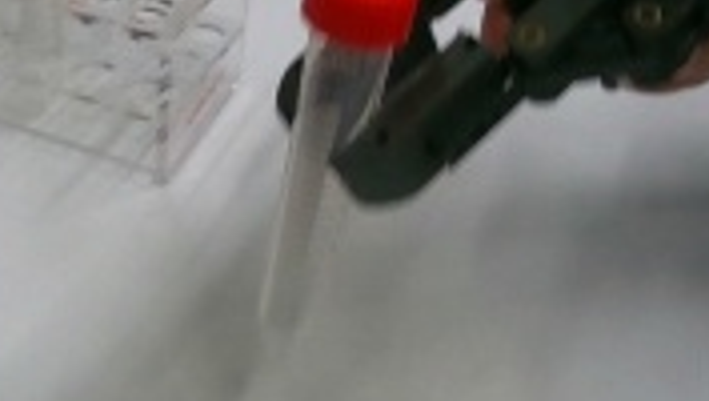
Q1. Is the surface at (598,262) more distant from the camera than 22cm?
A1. Yep

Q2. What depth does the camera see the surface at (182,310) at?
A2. 30.1cm

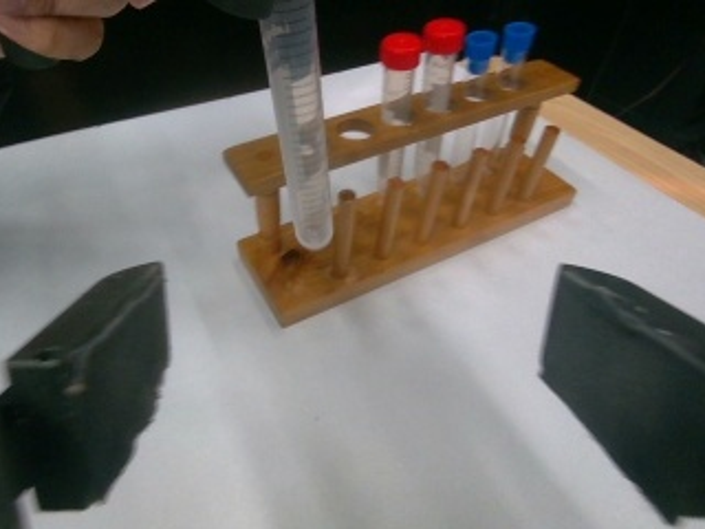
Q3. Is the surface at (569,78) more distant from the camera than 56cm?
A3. Nope

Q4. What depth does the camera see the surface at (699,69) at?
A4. 130.7cm

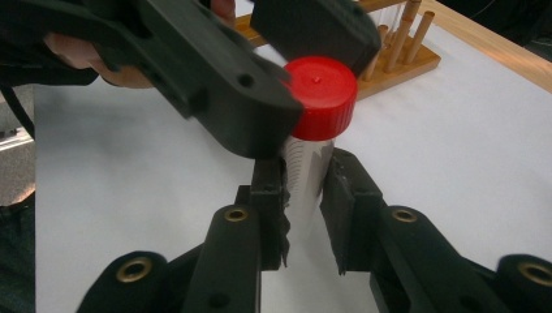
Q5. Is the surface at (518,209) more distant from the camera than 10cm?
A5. Yep

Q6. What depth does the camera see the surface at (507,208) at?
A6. 22.5cm

